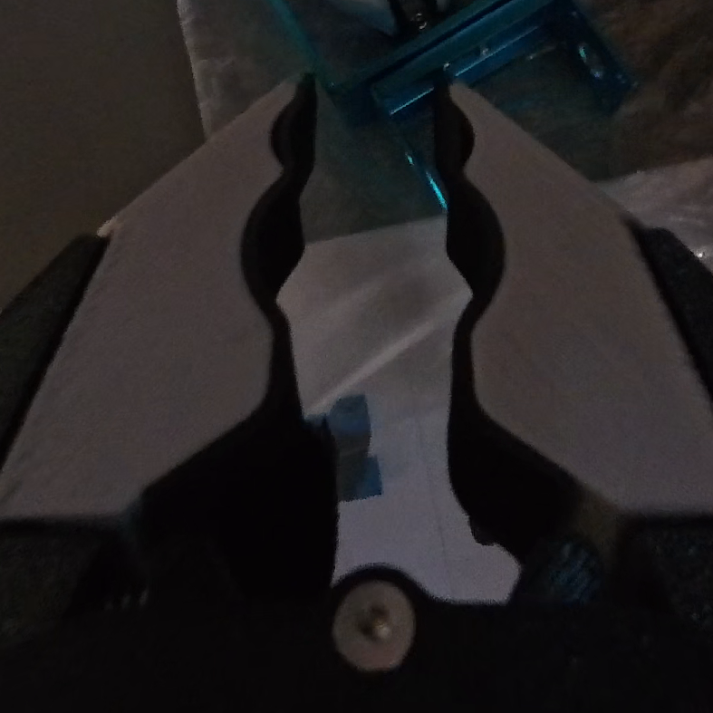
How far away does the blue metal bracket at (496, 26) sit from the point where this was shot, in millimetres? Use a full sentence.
The distance between the lens and the blue metal bracket at (496, 26) is 132 mm.
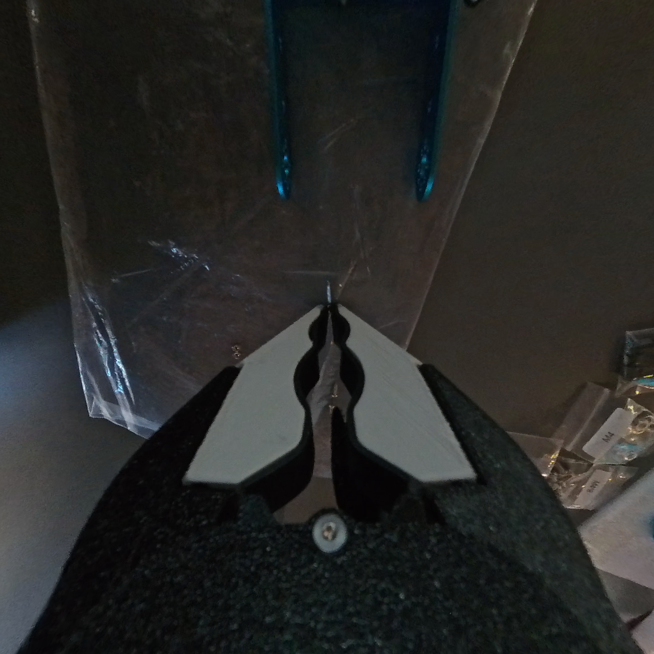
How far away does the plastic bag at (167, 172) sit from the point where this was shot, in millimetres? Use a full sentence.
The distance between the lens and the plastic bag at (167, 172) is 137 mm.
